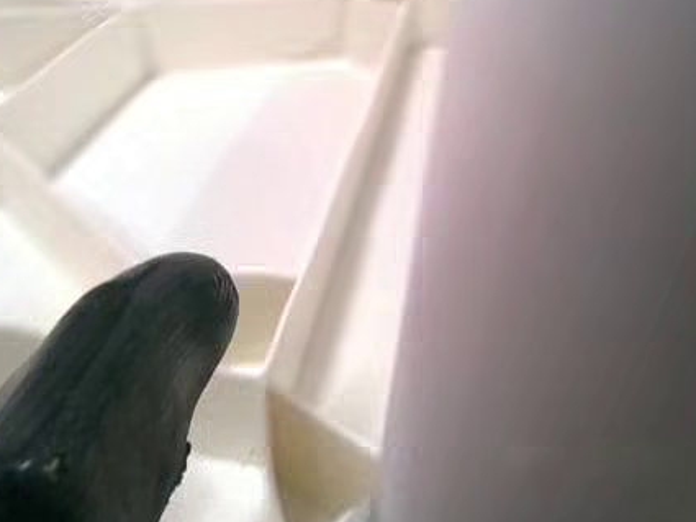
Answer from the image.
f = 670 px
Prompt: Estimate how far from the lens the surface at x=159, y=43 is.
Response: 27.5 centimetres or so.

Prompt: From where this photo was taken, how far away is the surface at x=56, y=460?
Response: 6.0 centimetres.

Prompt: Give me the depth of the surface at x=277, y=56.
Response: Depth: 28.8 centimetres.

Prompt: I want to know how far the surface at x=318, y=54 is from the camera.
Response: It's about 28.7 centimetres away.

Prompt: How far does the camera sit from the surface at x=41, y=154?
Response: About 21.3 centimetres.

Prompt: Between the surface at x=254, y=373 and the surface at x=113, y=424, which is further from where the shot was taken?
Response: The surface at x=254, y=373 is deeper.

